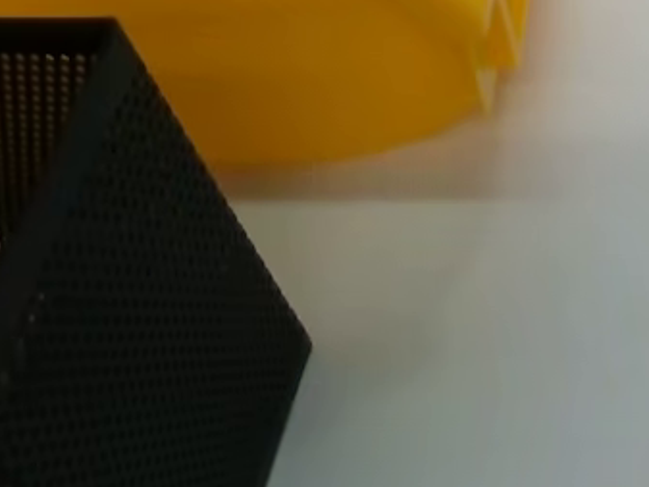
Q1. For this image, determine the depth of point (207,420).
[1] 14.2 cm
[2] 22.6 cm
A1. [2]

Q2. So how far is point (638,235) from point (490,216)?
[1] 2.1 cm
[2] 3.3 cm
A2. [2]

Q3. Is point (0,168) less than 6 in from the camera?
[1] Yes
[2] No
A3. [2]

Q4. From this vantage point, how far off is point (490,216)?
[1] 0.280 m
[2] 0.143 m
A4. [1]

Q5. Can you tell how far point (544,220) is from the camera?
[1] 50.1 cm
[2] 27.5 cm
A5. [2]

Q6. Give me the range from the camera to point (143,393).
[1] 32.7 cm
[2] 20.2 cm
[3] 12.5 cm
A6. [2]

